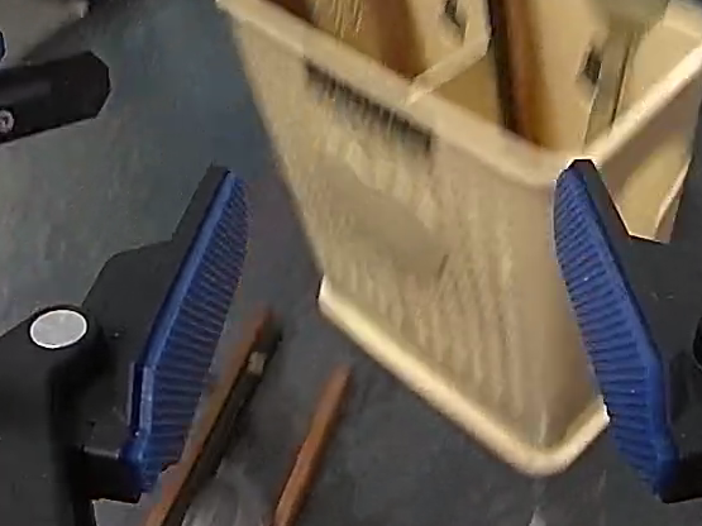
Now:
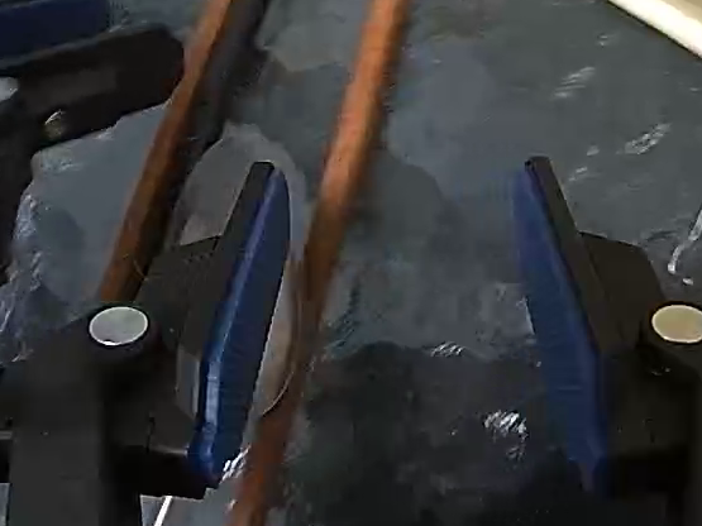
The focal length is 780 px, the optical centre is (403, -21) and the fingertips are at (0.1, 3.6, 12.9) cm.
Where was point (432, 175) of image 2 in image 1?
[351, 508]
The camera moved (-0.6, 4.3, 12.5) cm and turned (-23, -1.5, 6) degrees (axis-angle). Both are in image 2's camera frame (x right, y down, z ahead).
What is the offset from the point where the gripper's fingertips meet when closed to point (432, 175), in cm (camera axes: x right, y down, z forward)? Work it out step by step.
Match in image 1: (351, 508)
Lens distortion: too large to triangulate
Depth by eye ≈ 15.8 cm
Right of the camera = (x - centre x) × depth / focal length = (432 - 403) × 15.8 / 780 = 0.6 cm
Down from the camera = (y - centre y) × depth / focal length = (175 - (-21)) × 15.8 / 780 = 4.0 cm
From the fingertips = (right, down, depth) - fingertips = (0.6, 4.0, 15.8) - (0.1, 3.6, 12.9) = (0.5, 0.4, 2.9) cm
Would closing now pinch that exact spot? no
